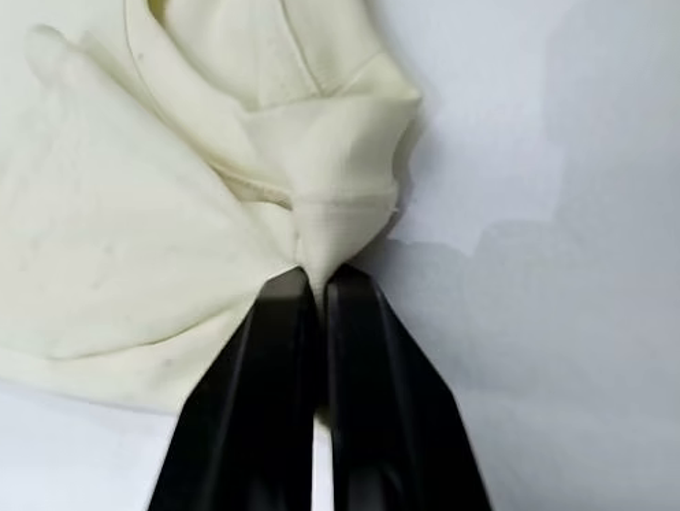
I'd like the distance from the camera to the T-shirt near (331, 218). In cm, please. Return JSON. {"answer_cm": 8.2}
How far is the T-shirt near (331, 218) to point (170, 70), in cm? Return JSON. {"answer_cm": 7.6}
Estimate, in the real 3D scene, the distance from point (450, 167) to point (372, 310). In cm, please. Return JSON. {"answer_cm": 4.2}
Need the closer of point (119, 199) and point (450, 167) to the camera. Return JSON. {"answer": "point (450, 167)"}
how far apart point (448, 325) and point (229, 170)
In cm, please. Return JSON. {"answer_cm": 6.8}
